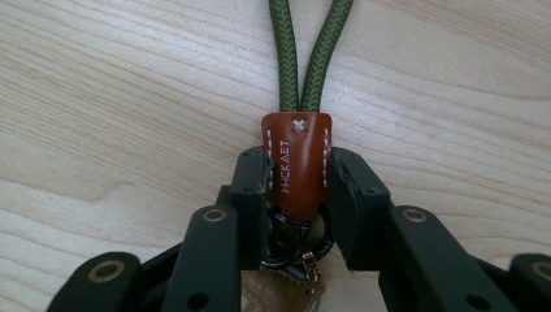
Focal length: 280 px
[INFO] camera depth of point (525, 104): 10.9cm
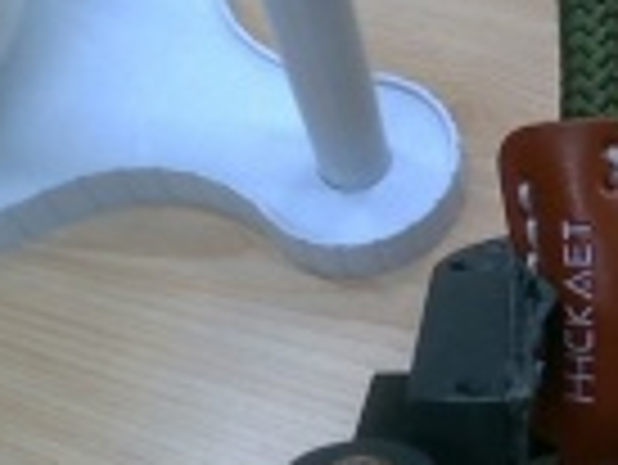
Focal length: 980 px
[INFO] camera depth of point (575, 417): 8.8cm
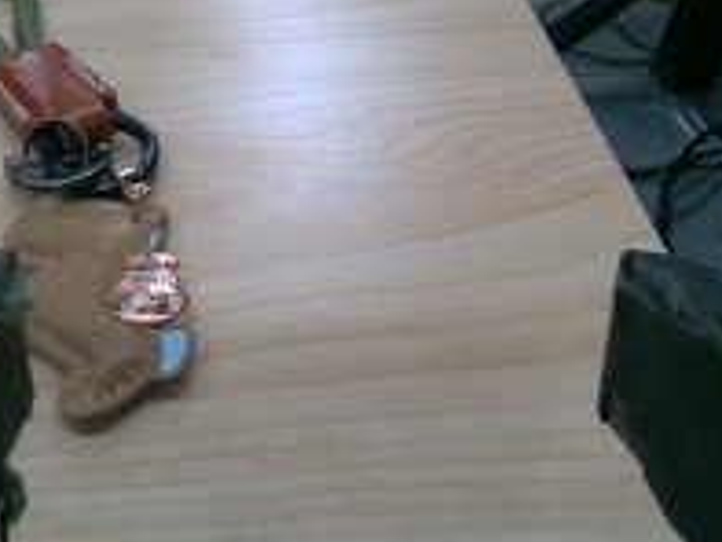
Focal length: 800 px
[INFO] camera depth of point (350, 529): 13.0cm
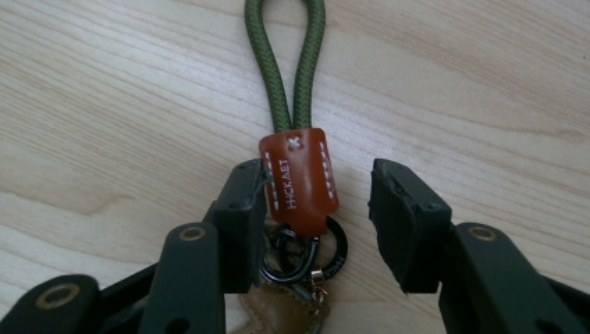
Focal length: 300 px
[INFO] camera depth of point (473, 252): 6.2cm
